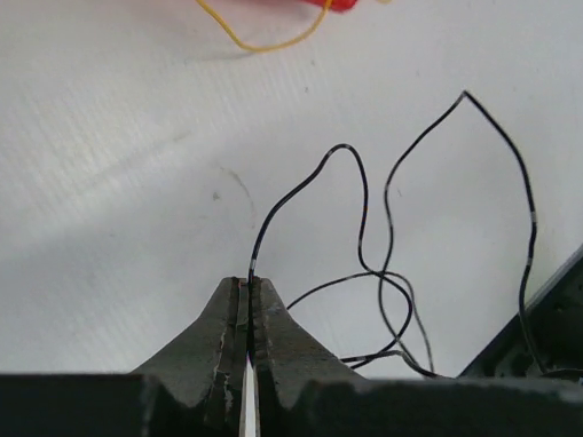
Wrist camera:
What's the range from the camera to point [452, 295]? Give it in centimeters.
Approximately 39.7 cm

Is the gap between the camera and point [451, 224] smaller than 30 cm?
No

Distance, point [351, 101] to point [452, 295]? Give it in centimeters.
Approximately 17.9 cm

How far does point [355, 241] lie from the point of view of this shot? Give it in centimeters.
Approximately 33.3 cm

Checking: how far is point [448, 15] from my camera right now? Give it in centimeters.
Approximately 37.1 cm

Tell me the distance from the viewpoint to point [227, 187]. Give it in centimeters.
Approximately 27.5 cm

